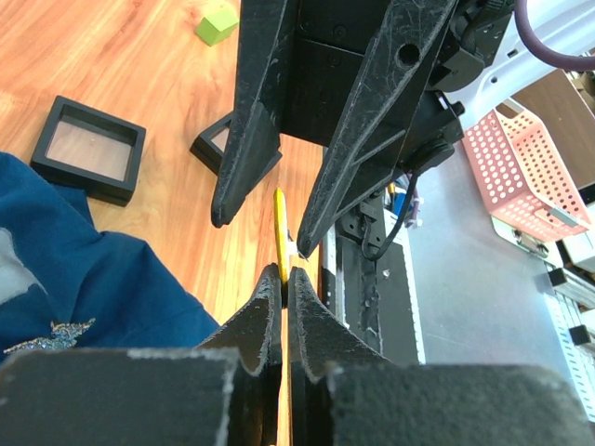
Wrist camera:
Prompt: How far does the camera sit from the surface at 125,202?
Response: 12.0 inches

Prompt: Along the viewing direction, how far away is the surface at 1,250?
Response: 7.2 inches

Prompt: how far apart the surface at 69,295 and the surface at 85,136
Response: 6.8 inches

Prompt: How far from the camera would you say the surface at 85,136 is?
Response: 12.5 inches

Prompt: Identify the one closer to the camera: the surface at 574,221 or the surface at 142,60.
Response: the surface at 142,60

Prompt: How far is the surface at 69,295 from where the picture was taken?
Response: 7.5 inches

